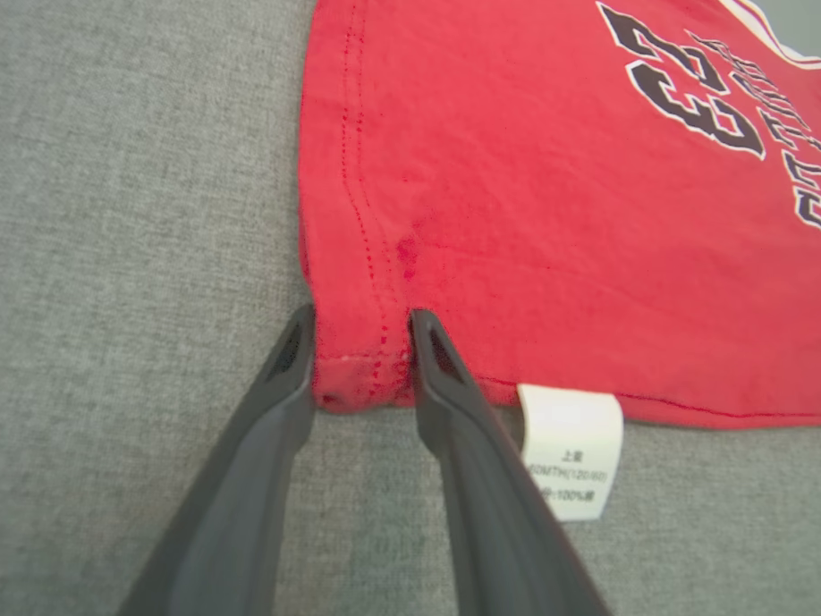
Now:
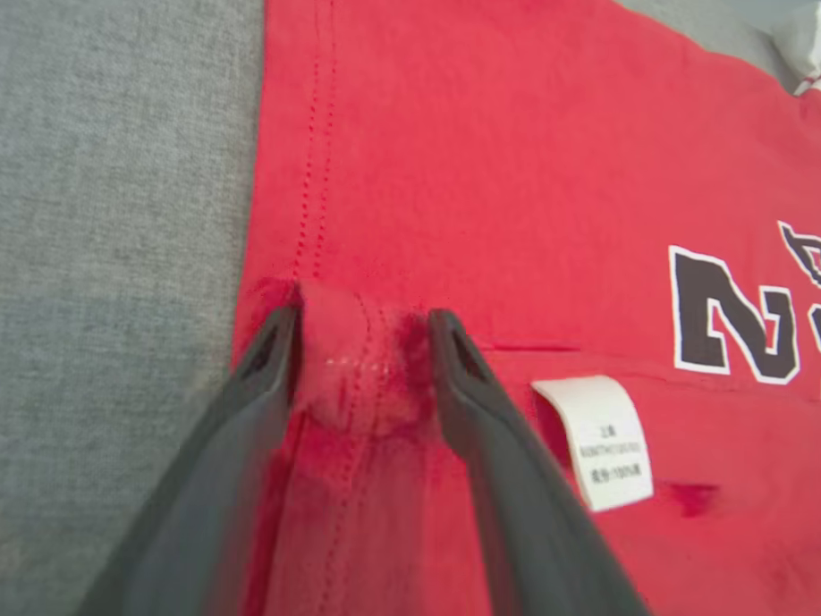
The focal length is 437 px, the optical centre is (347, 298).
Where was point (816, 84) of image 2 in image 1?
out of view
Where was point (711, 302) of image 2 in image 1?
[638, 33]
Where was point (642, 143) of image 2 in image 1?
out of view
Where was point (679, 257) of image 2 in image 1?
[605, 7]
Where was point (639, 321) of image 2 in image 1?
[582, 17]
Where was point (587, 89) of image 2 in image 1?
out of view
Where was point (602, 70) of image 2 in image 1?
out of view
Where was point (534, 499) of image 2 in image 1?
on the gripper
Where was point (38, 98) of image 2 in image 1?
out of view
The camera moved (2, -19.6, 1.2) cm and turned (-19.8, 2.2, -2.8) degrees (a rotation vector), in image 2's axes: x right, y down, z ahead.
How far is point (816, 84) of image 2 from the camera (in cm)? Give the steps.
Same point in image 1: out of view, so can't triangulate
Depth ≈ 20.0 cm
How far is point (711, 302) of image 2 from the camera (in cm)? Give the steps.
Same point in image 1: (638, 33)
Lens distortion: too large to triangulate
Depth ≈ 15.1 cm
